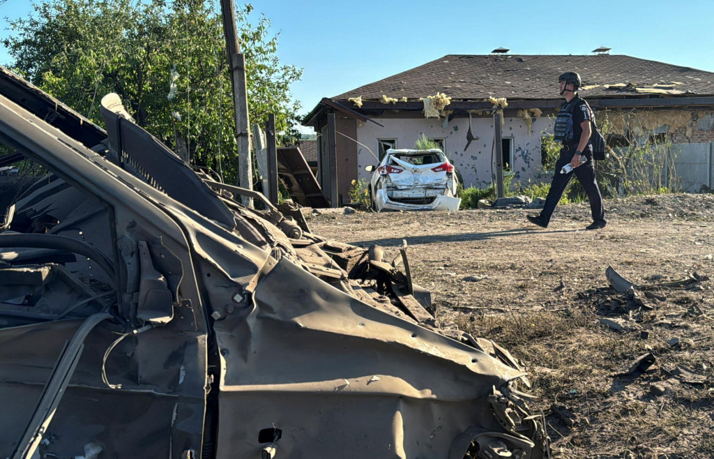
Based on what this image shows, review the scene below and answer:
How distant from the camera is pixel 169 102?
16484 millimetres

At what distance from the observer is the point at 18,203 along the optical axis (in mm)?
3363

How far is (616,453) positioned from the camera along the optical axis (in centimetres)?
290

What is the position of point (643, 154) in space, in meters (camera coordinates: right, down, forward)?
(6.66, -1.74, 13.48)

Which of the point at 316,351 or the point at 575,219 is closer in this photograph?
the point at 316,351

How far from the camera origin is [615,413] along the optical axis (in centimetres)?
318

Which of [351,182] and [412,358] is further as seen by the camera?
[351,182]

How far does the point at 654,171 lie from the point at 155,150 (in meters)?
12.1

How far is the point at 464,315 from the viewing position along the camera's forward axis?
4.80 m

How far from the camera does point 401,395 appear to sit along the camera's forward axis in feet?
6.76

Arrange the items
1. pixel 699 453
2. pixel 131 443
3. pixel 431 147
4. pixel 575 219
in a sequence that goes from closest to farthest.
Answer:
pixel 131 443 < pixel 699 453 < pixel 575 219 < pixel 431 147

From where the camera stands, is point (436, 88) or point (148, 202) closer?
point (148, 202)

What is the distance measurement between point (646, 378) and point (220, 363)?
2.69m

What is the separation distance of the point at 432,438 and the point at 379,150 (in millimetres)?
16959

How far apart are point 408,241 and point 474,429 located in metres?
5.97

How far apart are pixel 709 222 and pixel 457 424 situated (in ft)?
27.6

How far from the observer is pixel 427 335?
222cm

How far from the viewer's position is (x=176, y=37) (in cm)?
1814

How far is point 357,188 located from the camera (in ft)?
56.3

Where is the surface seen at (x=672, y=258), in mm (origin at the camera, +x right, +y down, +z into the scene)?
(3355, 308, 6160)

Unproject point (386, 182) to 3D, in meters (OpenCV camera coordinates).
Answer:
(0.63, -1.01, 12.38)

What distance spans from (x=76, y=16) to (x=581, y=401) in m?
25.4

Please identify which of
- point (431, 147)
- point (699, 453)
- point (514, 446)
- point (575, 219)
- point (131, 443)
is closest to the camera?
point (131, 443)
